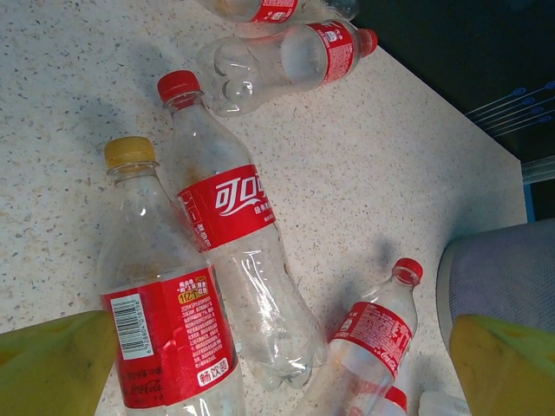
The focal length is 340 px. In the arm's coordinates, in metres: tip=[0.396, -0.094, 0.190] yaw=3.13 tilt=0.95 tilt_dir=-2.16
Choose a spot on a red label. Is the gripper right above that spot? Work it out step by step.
Red label: at (176, 353)
Going straight down, the gripper lands at: (155, 316)
Gap right in the image: about 0.013 m
Gap up in the image: about -0.019 m
Image right, in the arm's axes = (cos(yaw), sin(yaw)) = (cos(3.13), sin(3.13)) = (-1.000, 0.012)
Image up, in the arm's axes = (-sin(yaw), cos(yaw)) = (-0.012, -1.000)
Move = gap right * image right + gap up * image up = 0.013 * (-1.000, 0.012) + (-0.019) * (-0.012, -1.000) = (-0.013, 0.019) m
New position = tip + move = (0.396, -0.094) + (-0.013, 0.019) = (0.383, -0.075) m
Distance to move = sqrt((-0.013)^2 + 0.019^2) = 0.023 m
Lined up (within 0.02 m)? 0.023 >= 0.02, so no
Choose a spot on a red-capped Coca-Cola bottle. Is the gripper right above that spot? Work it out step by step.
Red-capped Coca-Cola bottle: at (217, 186)
Going straight down, the gripper lands at: (155, 316)
Gap right in the image: about 0.036 m
Gap up in the image: about 0.083 m
Image right, in the arm's axes = (cos(yaw), sin(yaw)) = (cos(3.13), sin(3.13)) = (-1.000, 0.012)
Image up, in the arm's axes = (-sin(yaw), cos(yaw)) = (-0.012, -1.000)
Move = gap right * image right + gap up * image up = 0.036 * (-1.000, 0.012) + 0.083 * (-0.012, -1.000) = (-0.037, -0.083) m
New position = tip + move = (0.396, -0.094) + (-0.037, -0.083) = (0.359, -0.177) m
Distance to move = sqrt((-0.037)^2 + (-0.083)^2) = 0.091 m
Lined up (within 0.02 m)? 0.091 >= 0.02, so no
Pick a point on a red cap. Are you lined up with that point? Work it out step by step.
Red cap: at (178, 82)
Going straight down, the gripper lands at: (155, 316)
Gap right in the image: about 0.006 m
Gap up in the image: about 0.160 m
Image right, in the arm's axes = (cos(yaw), sin(yaw)) = (cos(3.13), sin(3.13)) = (-1.000, 0.012)
Image up, in the arm's axes = (-sin(yaw), cos(yaw)) = (-0.012, -1.000)
Move = gap right * image right + gap up * image up = 0.006 * (-1.000, 0.012) + 0.160 * (-0.012, -1.000) = (-0.008, -0.160) m
New position = tip + move = (0.396, -0.094) + (-0.008, -0.160) = (0.388, -0.254) m
Distance to move = sqrt((-0.008)^2 + (-0.160)^2) = 0.160 m
Lined up (within 0.02 m)? 0.160 >= 0.02, so no
